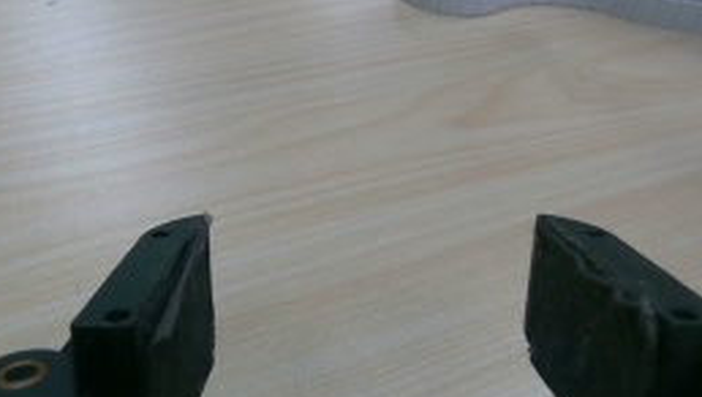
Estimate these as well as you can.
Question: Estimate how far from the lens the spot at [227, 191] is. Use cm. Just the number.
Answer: 18.2

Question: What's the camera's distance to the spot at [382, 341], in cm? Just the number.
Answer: 14.6

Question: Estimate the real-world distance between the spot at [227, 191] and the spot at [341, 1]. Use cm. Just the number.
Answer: 15.8

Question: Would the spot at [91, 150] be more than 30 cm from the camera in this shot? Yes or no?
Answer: no

